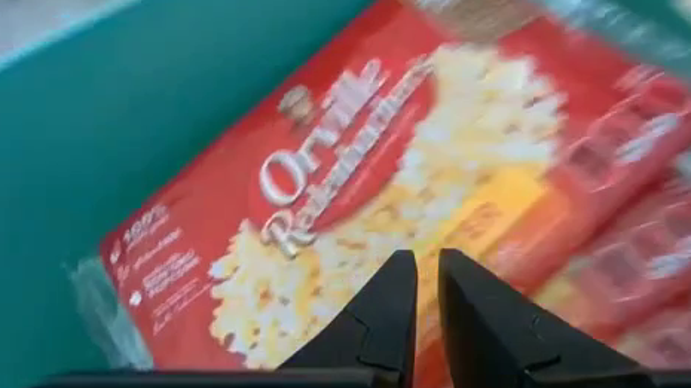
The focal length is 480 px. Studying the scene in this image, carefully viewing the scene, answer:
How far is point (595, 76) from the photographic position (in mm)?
123

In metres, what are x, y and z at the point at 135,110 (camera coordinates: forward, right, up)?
(0.153, -0.064, 0.026)

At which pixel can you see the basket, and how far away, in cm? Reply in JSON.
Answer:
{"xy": [83, 133], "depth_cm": 14.9}

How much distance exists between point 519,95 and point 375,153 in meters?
0.043

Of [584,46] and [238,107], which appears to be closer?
[584,46]

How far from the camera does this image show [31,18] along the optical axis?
1891 mm

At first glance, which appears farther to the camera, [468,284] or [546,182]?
[546,182]

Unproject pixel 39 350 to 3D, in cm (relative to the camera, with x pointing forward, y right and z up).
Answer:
(16.4, -10.0, -5.1)

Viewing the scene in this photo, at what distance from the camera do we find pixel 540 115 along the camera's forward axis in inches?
4.93

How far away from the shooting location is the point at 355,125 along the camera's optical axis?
0.478 ft

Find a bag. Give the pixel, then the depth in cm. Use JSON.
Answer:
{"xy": [409, 191], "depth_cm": 13.3}

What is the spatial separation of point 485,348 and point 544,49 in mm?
96

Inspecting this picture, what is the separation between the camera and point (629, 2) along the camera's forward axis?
0.156 metres

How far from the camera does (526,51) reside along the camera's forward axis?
0.440 feet

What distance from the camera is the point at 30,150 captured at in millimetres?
144

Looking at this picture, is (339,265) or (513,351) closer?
(513,351)

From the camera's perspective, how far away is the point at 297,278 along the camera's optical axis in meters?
0.135

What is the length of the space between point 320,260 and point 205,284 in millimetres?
35

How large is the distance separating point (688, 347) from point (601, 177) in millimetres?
45
